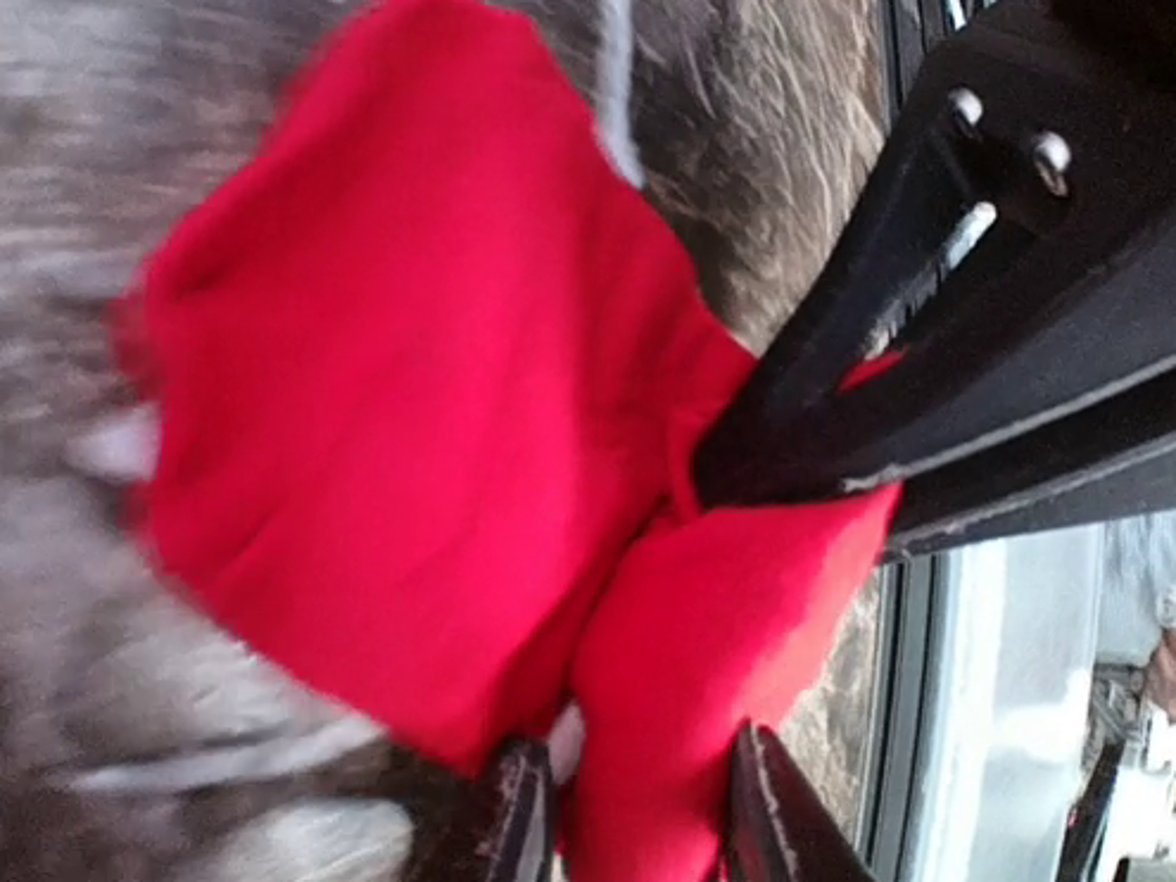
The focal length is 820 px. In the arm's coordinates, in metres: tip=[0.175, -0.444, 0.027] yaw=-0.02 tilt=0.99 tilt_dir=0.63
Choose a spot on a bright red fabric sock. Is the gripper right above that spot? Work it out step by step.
Bright red fabric sock: at (433, 357)
Spot straight below the gripper: (634, 756)
Error right in the picture ≈ -0.020 m
Error up in the picture ≈ 0.049 m
Picture right, in the arm's axes = (cos(yaw), sin(yaw)) = (cos(-0.02), sin(-0.02)) = (1.000, -0.020)
Picture up, in the arm's axes = (-sin(yaw), cos(yaw)) = (0.020, 1.000)
Move = error right * picture right + error up * picture up = -0.020 * (1.000, -0.020) + 0.049 * (0.020, 1.000) = (-0.019, 0.049) m
Target = tip + move = (0.175, -0.444) + (-0.019, 0.049) = (0.156, -0.395) m
Length of the move = sqrt((-0.019)^2 + 0.049^2) = 0.053 m
Lined up (within 0.02 m)? 0.053 >= 0.02, so no
